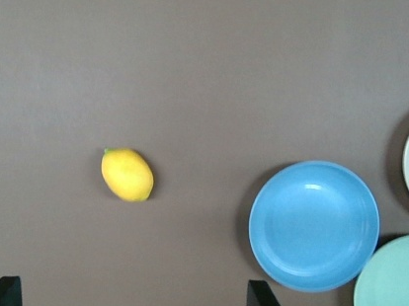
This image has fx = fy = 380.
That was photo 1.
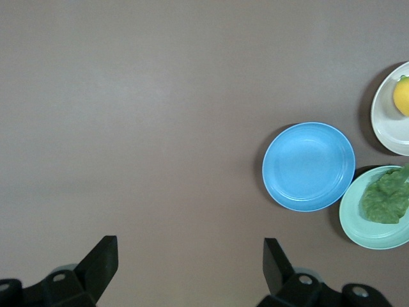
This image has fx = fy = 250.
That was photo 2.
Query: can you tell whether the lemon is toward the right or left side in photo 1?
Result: left
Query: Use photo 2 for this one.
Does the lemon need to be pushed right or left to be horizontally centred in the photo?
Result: left
